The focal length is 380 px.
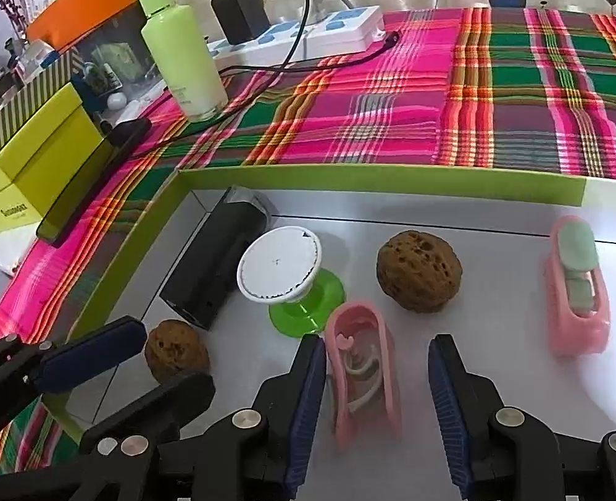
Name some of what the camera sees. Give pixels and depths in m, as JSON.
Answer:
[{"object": "shallow green-rimmed tray", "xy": [376, 178], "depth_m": 0.152}, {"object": "white power strip", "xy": [315, 31], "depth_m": 0.328}, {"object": "pink plastic clip", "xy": [363, 380], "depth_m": 0.117}, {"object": "worktop", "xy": [592, 127], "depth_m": 0.164}, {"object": "green bottle", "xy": [181, 46], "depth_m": 0.281}]

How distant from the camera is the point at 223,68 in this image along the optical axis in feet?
1.285

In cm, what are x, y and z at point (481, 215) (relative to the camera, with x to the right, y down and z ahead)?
(7.0, -1.5, 14.3)

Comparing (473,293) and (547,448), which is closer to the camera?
(547,448)

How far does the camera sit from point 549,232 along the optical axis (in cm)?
13.2

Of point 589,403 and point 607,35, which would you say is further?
point 607,35

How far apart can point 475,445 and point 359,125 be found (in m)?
0.207

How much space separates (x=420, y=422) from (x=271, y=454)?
6.3cm

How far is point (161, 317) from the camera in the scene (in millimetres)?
188

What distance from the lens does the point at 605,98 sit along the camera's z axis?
17.7cm

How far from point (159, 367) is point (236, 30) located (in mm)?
373

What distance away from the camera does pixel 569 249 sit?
0.349 feet

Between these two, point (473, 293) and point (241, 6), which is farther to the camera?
point (241, 6)

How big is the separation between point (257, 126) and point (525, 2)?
0.335 m

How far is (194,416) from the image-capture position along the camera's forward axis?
0.126 metres

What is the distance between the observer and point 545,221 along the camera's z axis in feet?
0.424

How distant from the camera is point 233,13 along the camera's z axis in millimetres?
355

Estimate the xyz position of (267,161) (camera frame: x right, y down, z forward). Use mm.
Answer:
(-27, -57, 241)
